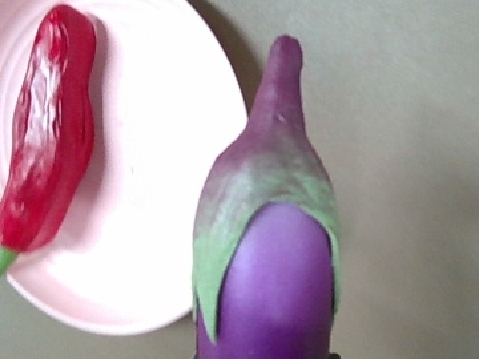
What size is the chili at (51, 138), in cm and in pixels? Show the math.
Actual size ≈ 13.5 cm
Edge pixels: (25, 253), (81, 12)
Size in pixels = sqrt((81 - 25)^2 + (253 - 12)^2) = 247 px
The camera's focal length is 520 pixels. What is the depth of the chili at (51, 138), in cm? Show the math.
Depth = focal length * actual size / size in pixels = 520 * 13.5 / 247 = 28.4 cm
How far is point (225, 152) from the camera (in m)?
0.12
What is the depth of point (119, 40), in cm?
27.1
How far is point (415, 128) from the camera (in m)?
0.23
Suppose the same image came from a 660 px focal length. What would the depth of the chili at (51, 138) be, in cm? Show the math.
Depth = focal length * actual size / size in pixels = 660 * 13.5 / 247 = 36.1 cm
